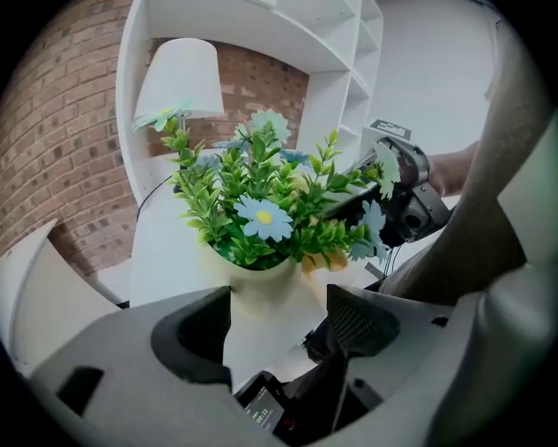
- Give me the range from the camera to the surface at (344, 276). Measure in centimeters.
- Measured from the camera, the surface at (344, 276) is 19.5 cm away.
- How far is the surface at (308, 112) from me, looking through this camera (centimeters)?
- The surface at (308, 112) appears at a camera distance of 56.5 cm.
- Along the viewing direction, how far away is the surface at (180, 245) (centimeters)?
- In camera coordinates, the surface at (180, 245) has a depth of 19.9 cm.
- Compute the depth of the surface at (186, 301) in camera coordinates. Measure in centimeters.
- From where the picture was taken, the surface at (186, 301) is about 5.2 cm away.
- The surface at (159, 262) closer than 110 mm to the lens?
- nope
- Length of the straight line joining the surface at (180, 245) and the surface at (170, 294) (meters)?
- The Euclidean distance from the surface at (180, 245) to the surface at (170, 294) measures 0.090 m.
